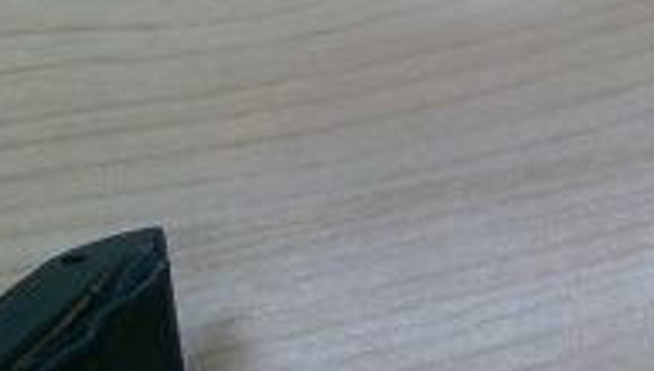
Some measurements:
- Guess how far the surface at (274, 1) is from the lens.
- Somewhere near 13.1 cm.
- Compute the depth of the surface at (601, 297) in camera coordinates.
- It's about 9.7 cm away.
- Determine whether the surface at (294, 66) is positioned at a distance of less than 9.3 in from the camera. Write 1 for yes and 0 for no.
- 1
